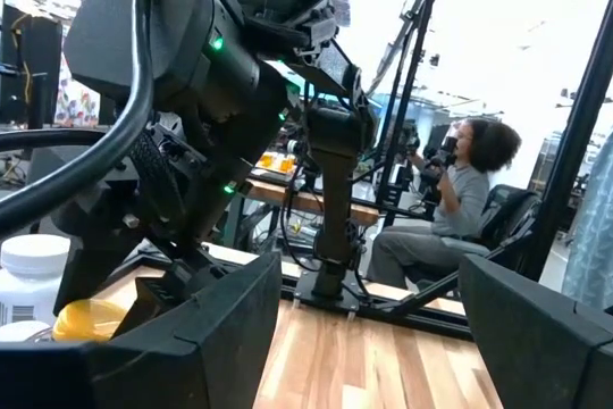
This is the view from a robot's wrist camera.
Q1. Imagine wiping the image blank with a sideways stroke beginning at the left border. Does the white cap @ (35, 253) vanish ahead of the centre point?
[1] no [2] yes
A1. 2

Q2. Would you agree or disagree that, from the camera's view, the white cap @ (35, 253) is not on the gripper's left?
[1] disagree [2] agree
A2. 1

